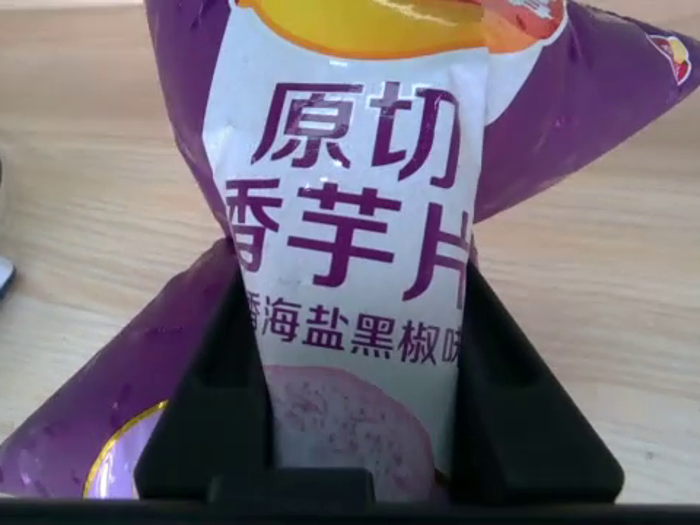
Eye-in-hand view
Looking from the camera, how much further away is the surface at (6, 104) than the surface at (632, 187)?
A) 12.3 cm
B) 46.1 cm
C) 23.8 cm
A
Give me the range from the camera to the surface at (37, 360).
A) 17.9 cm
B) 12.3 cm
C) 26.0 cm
C
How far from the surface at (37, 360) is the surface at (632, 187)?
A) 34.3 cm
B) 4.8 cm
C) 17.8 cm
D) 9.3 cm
A
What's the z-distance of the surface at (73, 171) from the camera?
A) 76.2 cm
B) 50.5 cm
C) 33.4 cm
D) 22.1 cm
C
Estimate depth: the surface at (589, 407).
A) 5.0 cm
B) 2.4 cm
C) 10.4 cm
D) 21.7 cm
D
